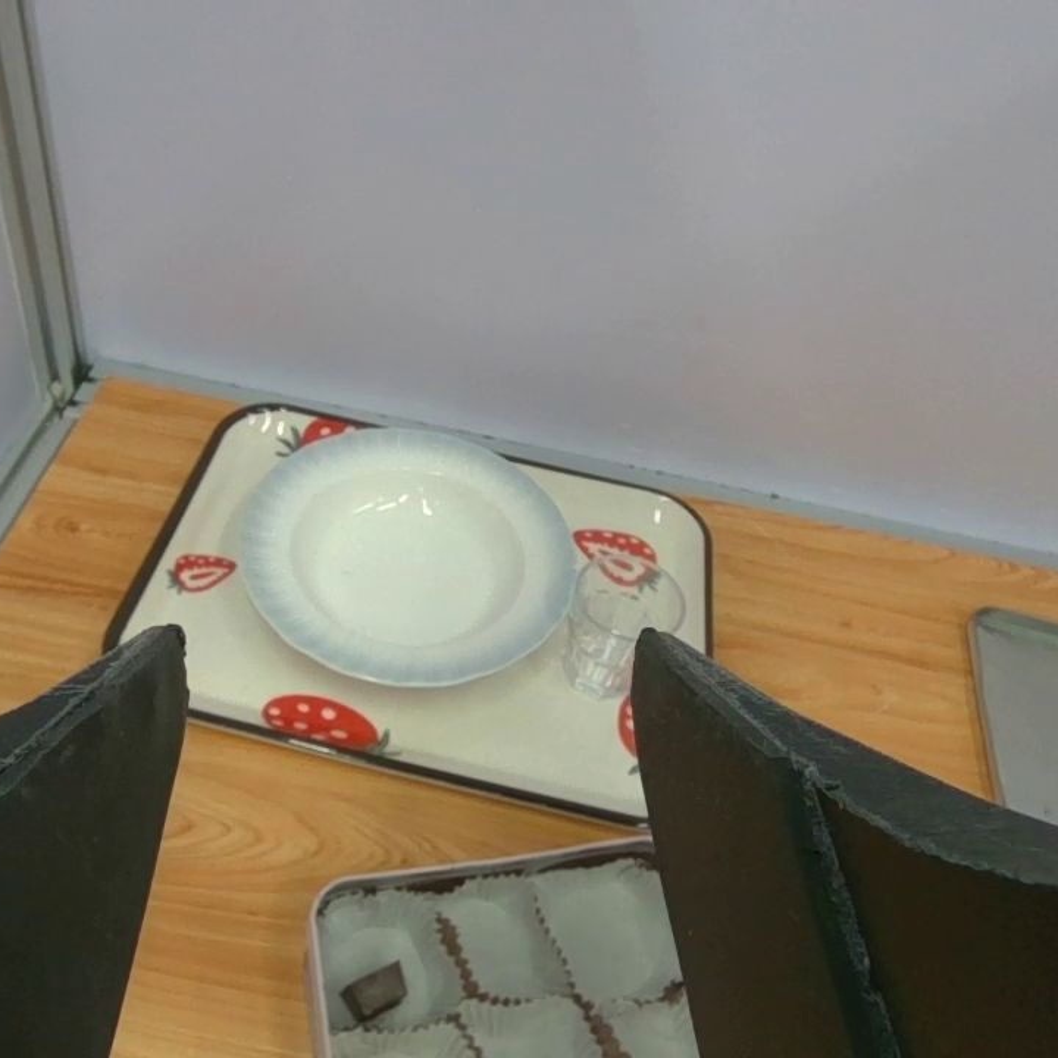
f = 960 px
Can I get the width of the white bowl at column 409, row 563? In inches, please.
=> ~8.1 in
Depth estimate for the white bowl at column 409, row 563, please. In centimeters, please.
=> ~61.2 cm
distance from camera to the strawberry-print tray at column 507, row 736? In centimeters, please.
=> ~55.2 cm
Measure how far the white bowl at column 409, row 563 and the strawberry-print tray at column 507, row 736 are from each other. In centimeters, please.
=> ~12.9 cm
